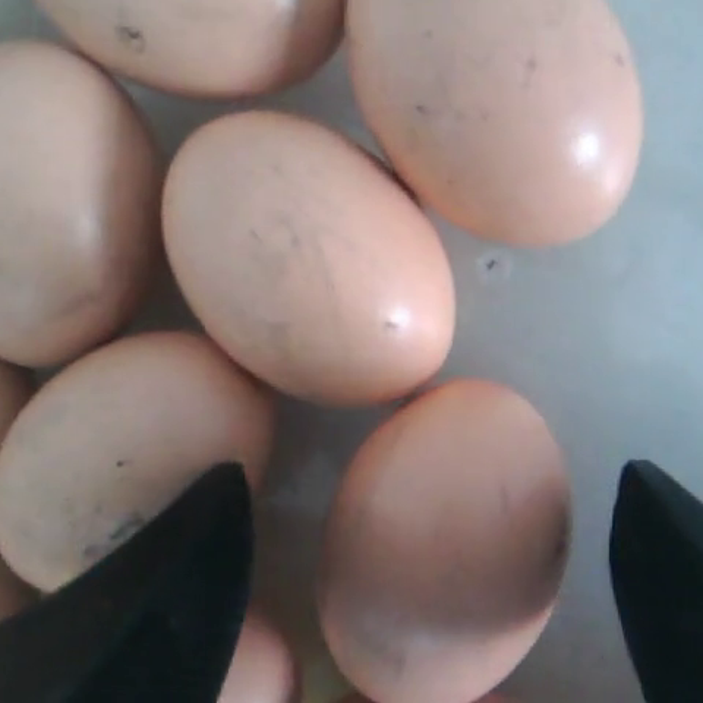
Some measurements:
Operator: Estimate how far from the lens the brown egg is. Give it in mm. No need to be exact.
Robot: 108 millimetres
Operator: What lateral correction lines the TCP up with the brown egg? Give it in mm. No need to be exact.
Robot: right: 2 millimetres
